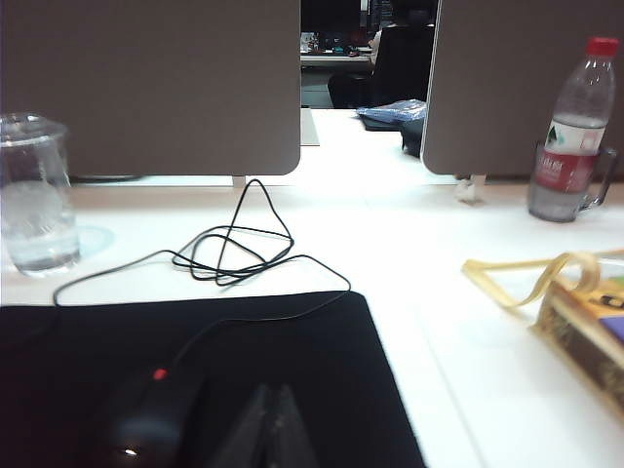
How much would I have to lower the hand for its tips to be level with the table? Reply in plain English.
The tool tip's height over the table is 17.5 cm.

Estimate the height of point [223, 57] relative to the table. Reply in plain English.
Point [223, 57] is 20.1 cm above the table.

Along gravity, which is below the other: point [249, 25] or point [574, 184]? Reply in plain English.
The one that's lower is point [574, 184].

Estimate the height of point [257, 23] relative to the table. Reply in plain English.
Relative to the table, the height of point [257, 23] is 24.6 cm.

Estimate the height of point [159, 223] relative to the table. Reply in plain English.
Relative to the table, the height of point [159, 223] is 0.0 cm.

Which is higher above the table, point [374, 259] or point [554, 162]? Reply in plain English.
The one that's higher is point [554, 162].

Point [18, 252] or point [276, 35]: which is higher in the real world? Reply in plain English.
The one that's higher is point [276, 35].

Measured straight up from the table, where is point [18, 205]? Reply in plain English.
Measured up from the table, point [18, 205] is at 8.3 cm.

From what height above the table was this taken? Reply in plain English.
The lens's height over the table is 25.0 cm.

